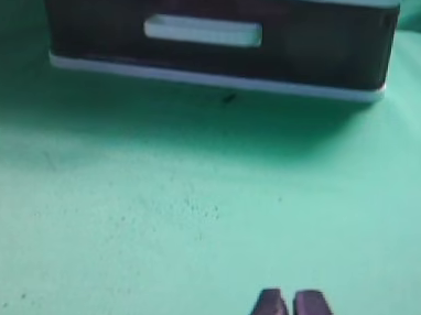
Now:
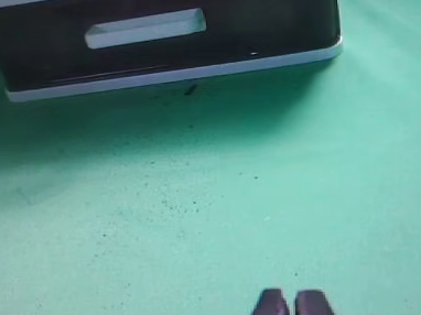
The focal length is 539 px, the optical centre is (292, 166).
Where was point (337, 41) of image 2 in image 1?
[381, 87]
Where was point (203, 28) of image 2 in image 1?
[258, 43]
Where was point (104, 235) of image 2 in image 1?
[122, 218]
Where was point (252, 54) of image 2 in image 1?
[298, 79]
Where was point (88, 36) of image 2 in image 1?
[147, 24]
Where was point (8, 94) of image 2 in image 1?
[50, 56]
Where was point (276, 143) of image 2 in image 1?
[304, 171]
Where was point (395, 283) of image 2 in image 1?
out of view
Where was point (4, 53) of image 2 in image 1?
[60, 19]
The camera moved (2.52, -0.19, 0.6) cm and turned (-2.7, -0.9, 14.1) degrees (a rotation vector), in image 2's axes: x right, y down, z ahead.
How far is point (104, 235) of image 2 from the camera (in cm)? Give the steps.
Same point in image 1: (122, 218)
Lens distortion: small
With the camera's turn undone = (122, 218) rotated by (2.7, 0.9, -14.1) degrees = (147, 231)
Disparity in x = 147 − 104 = 43 px
Pixels from centre = 147 − 292 = -145 px
Depth = (focal length × move right − pixels from centre × move ahead) ÷ disparity = (539 × 2.52 − (-145) × 0.6) ÷ 43 = (1358.28 − (-87)) ÷ 43 = 1445.28 ÷ 43 = 33.6 cm
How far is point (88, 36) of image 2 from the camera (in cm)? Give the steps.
Same point in image 1: (147, 24)
Lens distortion: small
With the camera's turn undone = (147, 24) rotated by (2.7, 0.9, -14.1) degrees = (121, 37)
Disparity in x = 121 − 88 = 33 px
Pixels from centre = 121 − 292 = -171 px
Depth = (focal length × move right − pixels from centre × move ahead) ÷ disparity = (539 × 2.52 − (-171) × 0.6) ÷ 33 = (1358.28 − (-102.6)) ÷ 33 = 1460.88 ÷ 33 = 44.3 cm
